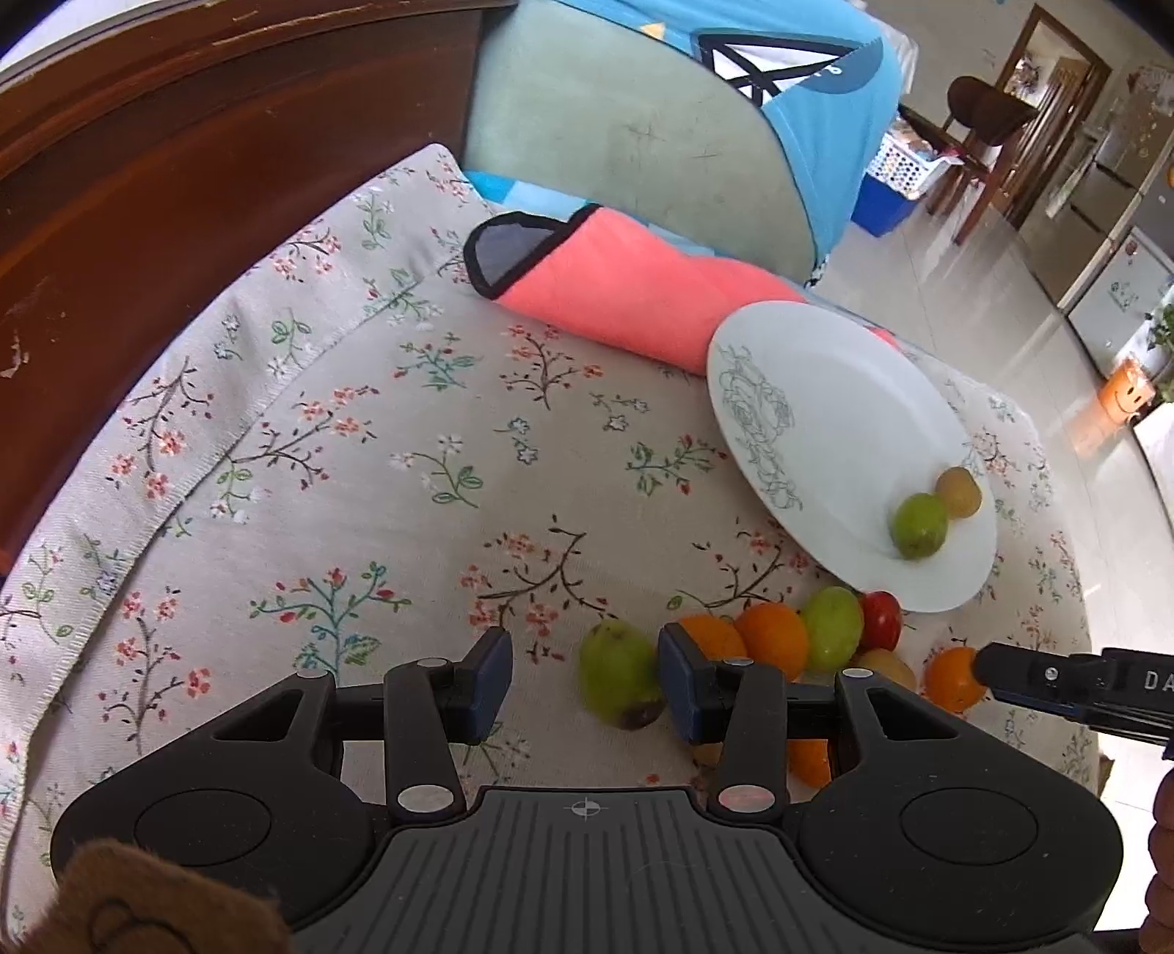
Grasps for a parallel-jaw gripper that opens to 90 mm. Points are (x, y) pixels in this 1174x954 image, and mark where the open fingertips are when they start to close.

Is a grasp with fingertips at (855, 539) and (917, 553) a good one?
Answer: No

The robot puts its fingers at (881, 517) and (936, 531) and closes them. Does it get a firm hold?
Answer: Yes

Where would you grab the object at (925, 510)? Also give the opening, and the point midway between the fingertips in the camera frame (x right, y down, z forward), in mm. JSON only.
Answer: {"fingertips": [[907, 489], [934, 577]], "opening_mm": 50, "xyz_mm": [170, 12, 243]}

